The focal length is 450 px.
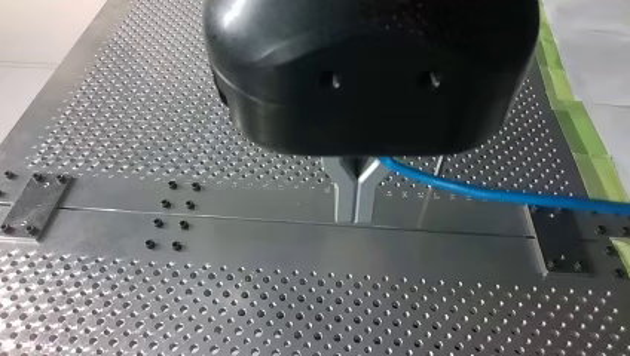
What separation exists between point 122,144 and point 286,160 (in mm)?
227

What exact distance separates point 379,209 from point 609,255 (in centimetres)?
26.6

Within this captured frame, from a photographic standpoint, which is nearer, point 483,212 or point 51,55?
point 483,212

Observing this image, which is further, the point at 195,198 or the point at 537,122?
the point at 537,122

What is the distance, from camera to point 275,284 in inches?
19.27

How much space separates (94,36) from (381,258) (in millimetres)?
646

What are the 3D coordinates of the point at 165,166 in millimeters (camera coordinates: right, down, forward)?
(-204, -33, 599)

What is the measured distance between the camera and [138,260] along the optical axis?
19.92 inches

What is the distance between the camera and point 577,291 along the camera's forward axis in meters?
0.490

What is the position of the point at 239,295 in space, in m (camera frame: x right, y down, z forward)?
(-0.085, 0.110, 0.479)

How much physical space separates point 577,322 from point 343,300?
0.241 meters

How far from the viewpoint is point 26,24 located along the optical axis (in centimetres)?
82.6

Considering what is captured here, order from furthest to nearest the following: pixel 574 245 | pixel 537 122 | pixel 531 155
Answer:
pixel 537 122, pixel 531 155, pixel 574 245

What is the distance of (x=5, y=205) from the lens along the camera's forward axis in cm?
55.2

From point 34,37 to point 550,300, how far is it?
35.42 inches

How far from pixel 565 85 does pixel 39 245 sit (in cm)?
78.0

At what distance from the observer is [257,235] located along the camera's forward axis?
0.531 metres

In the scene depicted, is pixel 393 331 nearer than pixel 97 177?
Yes

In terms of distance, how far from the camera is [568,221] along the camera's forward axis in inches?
21.54

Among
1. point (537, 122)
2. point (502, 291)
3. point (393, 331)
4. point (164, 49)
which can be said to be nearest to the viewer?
point (393, 331)

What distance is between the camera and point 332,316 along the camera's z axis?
1.530ft

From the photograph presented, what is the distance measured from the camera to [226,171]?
23.45 inches

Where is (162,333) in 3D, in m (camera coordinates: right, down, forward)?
(-0.157, 0.141, 0.452)
